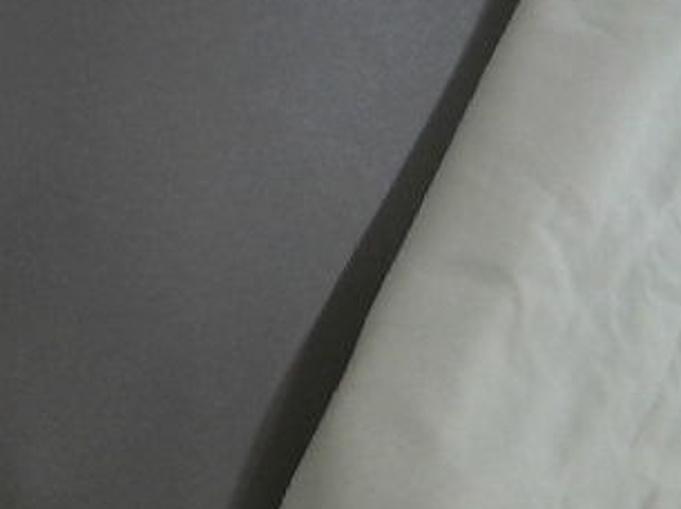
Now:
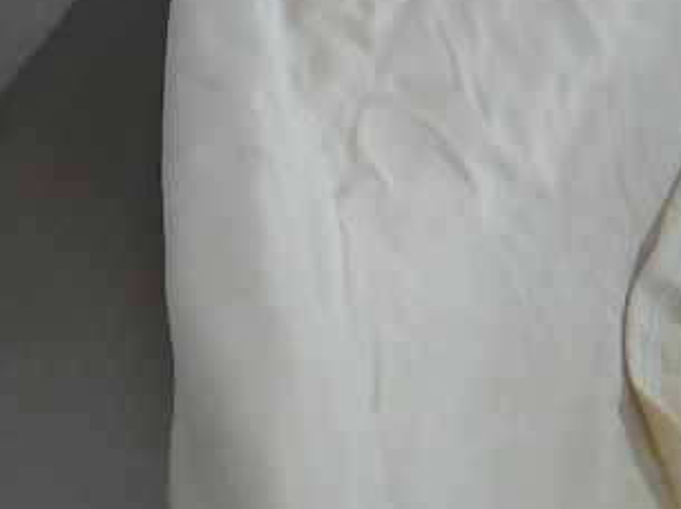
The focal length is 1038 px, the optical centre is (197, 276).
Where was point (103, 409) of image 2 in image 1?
out of view
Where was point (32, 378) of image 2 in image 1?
out of view
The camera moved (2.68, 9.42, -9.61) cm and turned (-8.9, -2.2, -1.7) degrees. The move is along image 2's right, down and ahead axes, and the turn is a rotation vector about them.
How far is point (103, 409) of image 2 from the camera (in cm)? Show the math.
Match in image 1: out of view, so can't triangulate
Depth ≈ 29.8 cm
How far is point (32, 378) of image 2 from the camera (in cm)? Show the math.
Match in image 1: out of view, so can't triangulate
Depth ≈ 28.7 cm
